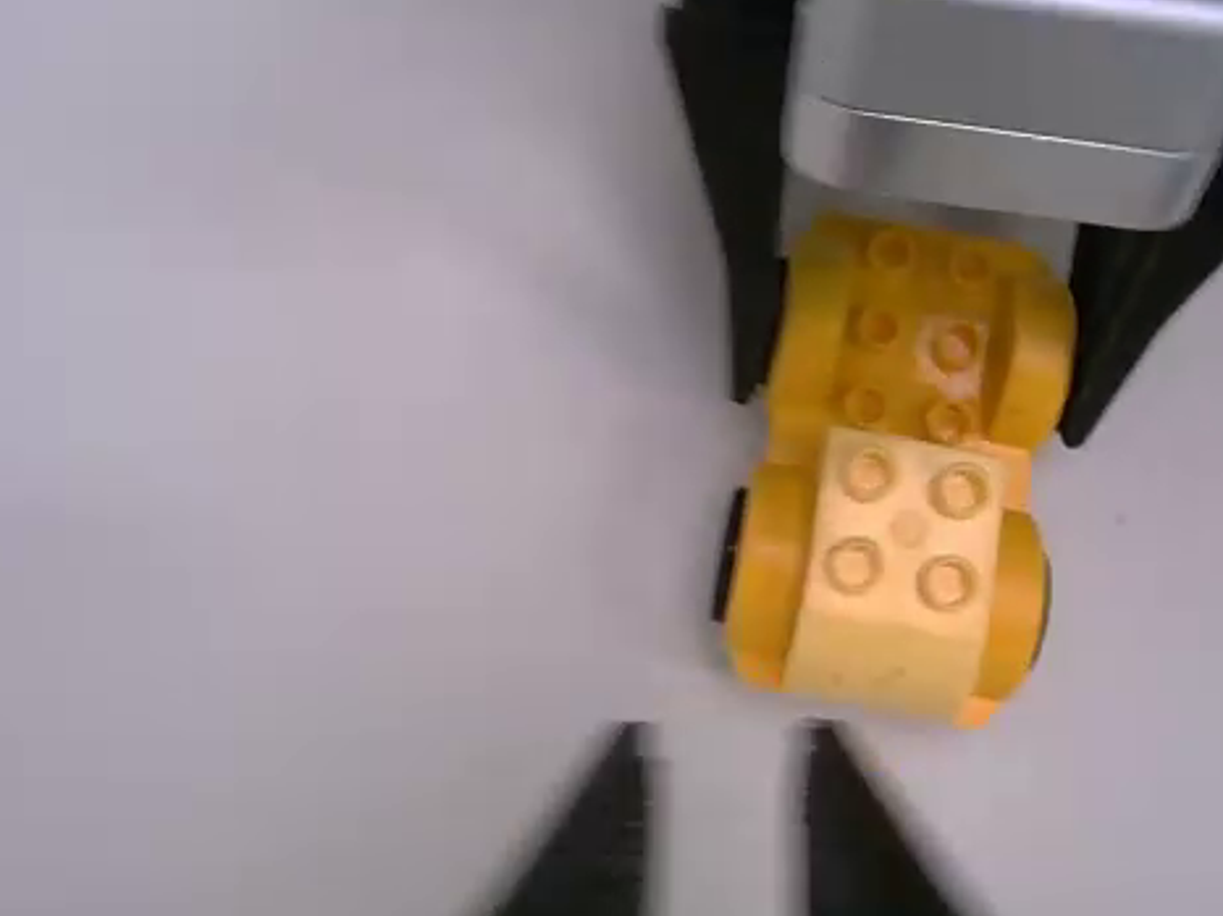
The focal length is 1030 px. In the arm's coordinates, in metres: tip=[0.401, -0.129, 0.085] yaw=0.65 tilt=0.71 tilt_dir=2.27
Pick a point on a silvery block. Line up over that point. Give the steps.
Silvery block: at (1037, 59)
Going straight down, the gripper lands at: (748, 720)
Offset right in the picture ≈ 0.031 m
Offset up in the picture ≈ 0.068 m
Picture right, in the arm's axes = (cos(yaw), sin(yaw)) = (cos(0.65), sin(0.65)) = (0.796, 0.605)
Picture up, in the arm's axes = (-sin(yaw), cos(yaw)) = (-0.605, 0.796)
Move = offset right × picture right + offset up × picture up = 0.031 × (0.796, 0.605) + 0.068 × (-0.605, 0.796) = (-0.016, 0.073) m
New position = tip + move = (0.401, -0.129) + (-0.016, 0.073) = (0.385, -0.056) m
Length of the move = √((-0.016)² + 0.073²) = 0.075 m
Lined up before moving (within 0.02 m)? 0.075 ≥ 0.02, so no
